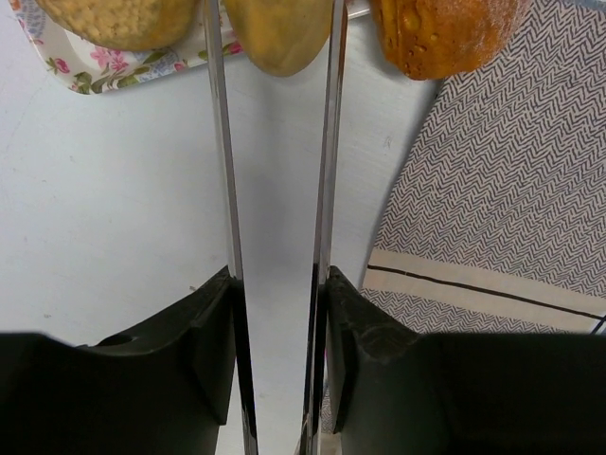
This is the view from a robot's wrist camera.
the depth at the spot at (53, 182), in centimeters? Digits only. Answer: 22.2
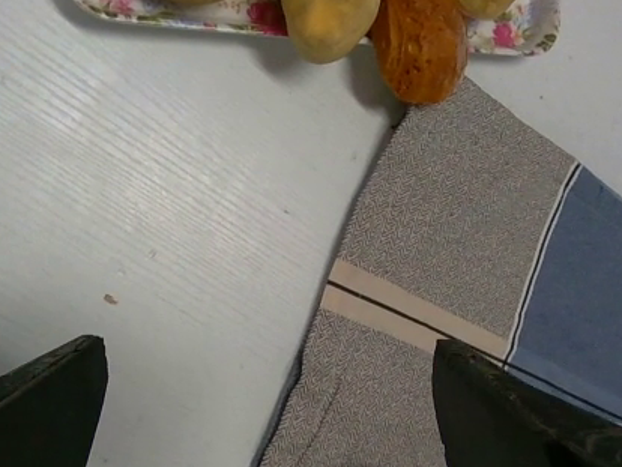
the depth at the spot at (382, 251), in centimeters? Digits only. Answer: 34.3
